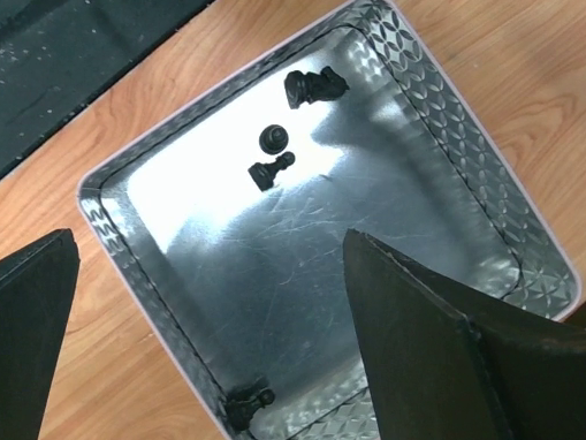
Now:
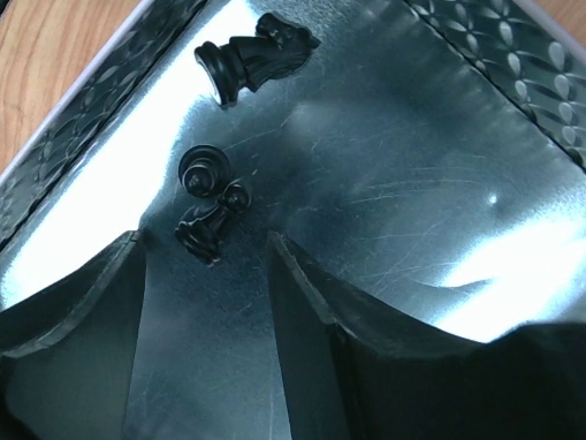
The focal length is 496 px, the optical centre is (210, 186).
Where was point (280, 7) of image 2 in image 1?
[334, 65]
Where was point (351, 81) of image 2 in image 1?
[361, 113]
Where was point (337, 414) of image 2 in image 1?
on the gripper
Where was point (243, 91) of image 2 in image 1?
[304, 103]
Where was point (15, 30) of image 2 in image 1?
[185, 39]
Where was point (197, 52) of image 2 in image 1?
[291, 74]
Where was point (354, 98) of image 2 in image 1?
[360, 122]
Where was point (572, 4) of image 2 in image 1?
[475, 105]
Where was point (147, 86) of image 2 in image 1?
[253, 87]
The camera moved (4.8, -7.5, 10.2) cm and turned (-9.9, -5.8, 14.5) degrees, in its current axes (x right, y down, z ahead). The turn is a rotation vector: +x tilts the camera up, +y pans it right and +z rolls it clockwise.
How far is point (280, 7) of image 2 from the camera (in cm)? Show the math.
In image 1: (334, 65)
Lens distortion: small
Without the rotation = (334, 65) rotated by (9.9, 5.8, -14.5) degrees = (349, -73)
Shift in y = -73 - 7 = -80 px
Pixels from centre = -73 - 186 = -259 px
Depth = (focal length * move down - pixels from centre * move ahead) / shift = (496 * (-7.5) - (-259) * 10.2) / (-80) = (-3720 - (-2641.8)) / (-80) = -1078.2 / (-80) = 13.5 cm
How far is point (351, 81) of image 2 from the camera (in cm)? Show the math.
In image 1: (361, 113)
Lens distortion: small
Without the rotation = (361, 113) rotated by (9.9, 5.8, -14.5) degrees = (390, -27)
Shift in y = -27 - 81 = -108 px
Pixels from centre = -27 - 186 = -213 px
Depth = (focal length * move down - pixels from centre * move ahead) / shift = (496 * (-7.5) - (-213) * 10.2) / (-108) = (-3720 - (-2172.6)) / (-108) = -1547.4 / (-108) = 14.3 cm
